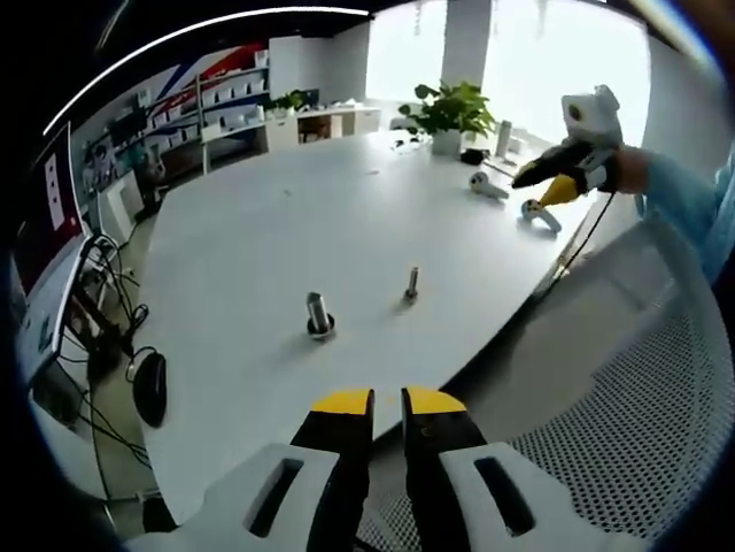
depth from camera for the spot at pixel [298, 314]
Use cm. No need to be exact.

approx. 32 cm

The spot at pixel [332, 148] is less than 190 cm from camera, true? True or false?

true

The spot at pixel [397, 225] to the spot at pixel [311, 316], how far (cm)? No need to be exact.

approx. 29 cm

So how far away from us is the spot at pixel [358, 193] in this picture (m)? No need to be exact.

approx. 0.60 m

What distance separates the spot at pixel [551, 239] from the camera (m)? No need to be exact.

approx. 0.51 m

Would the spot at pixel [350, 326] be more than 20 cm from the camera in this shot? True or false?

true

